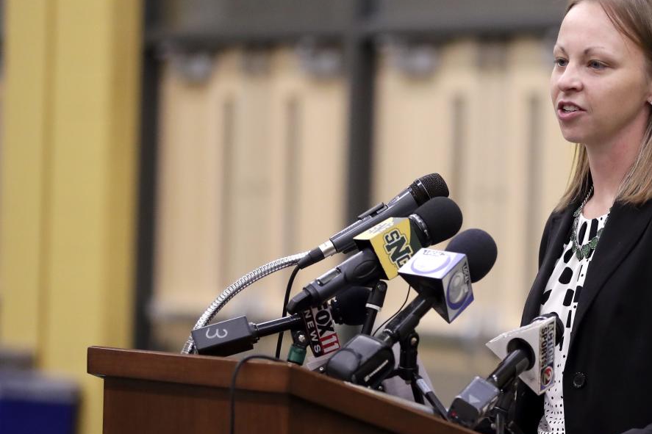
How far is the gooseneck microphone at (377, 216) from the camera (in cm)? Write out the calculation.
Edge pixels: (296, 265), (444, 181)
Real size across the line of sight ≈ 20.4 cm
Size in pixels = √((444 - 296)² + (265 - 181)²) = 170 px
Focal length ≈ 5370 px
Distance from the camera = focal length · real size / size in pixels = 5370 · 20.4 / 170 = 644.4 cm
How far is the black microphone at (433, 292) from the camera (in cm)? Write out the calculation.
Edge pixels: (482, 230), (358, 384)
Real size across the line of sight ≈ 23.3 cm
Size in pixels = √((482 - 358)² + (384 - 230)²) = 198 px
Distance from the camera = focal length · real size / size in pixels = 5370 · 23.3 / 198 = 631.9 cm
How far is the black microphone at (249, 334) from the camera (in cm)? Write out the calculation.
Edge pixels: (193, 348), (366, 302)
Real size across the line of sight ≈ 21.4 cm
Size in pixels = √((366 - 193)² + (348 - 302)²) = 179 px
Distance from the camera = focal length · real size / size in pixels = 5370 · 21.4 / 179 = 642.0 cm
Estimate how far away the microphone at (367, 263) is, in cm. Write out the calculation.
Edge pixels: (287, 309), (460, 210)
Real size across the line of sight ≈ 23.6 cm
Size in pixels = √((460 - 287)² + (309 - 210)²) = 199 px
Distance from the camera = focal length · real size / size in pixels = 5370 · 23.6 / 199 = 636.8 cm
